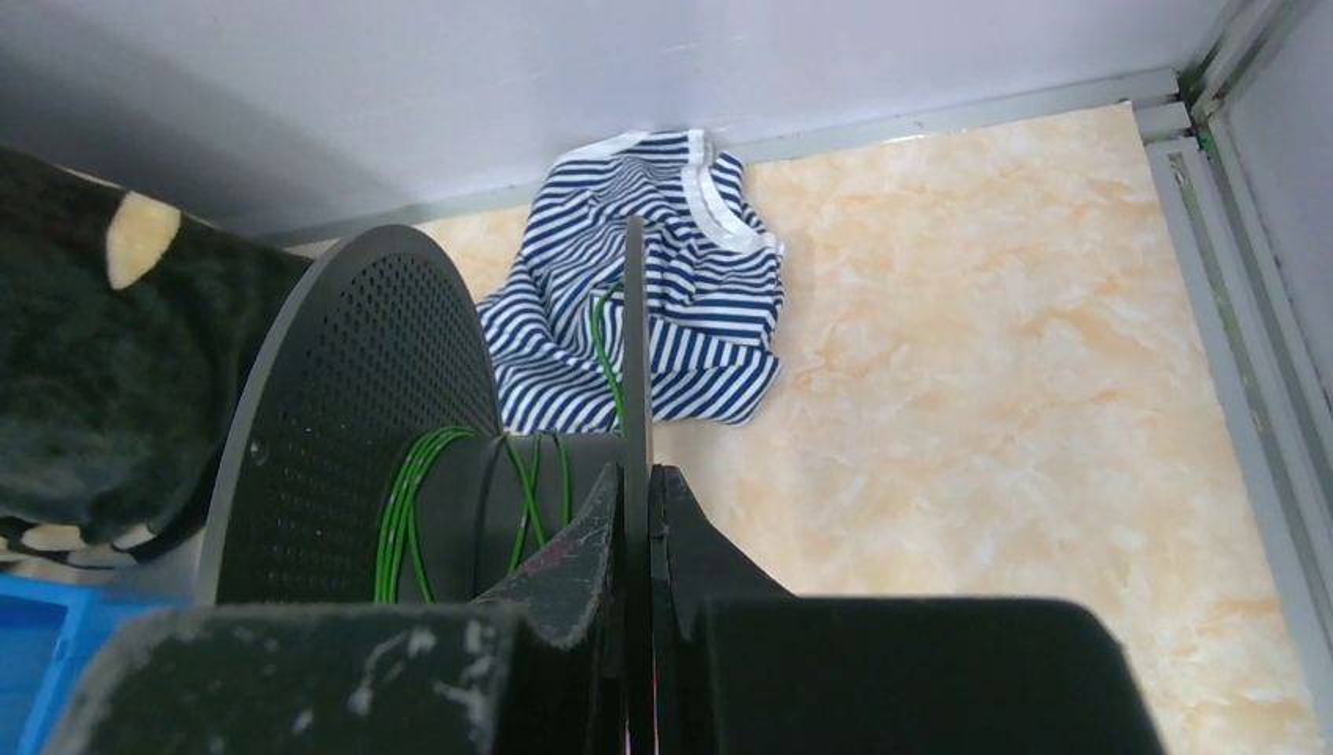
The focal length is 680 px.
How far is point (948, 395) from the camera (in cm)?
43.6
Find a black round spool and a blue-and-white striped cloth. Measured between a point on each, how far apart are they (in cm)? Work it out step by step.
Black round spool: pixel (373, 376), depth ≈ 15.9 cm
Blue-and-white striped cloth: pixel (654, 176), depth ≈ 51.6 cm
Gap in the image plane ≈ 16.6 cm
Depth gap = 51.6 − 15.9 = 35.7 cm
Distance = √(gap in the image plane² + depth gap²) = √(16.6² + 35.7²) = 39.4 cm
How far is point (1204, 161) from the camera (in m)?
0.463
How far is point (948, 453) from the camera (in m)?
0.426
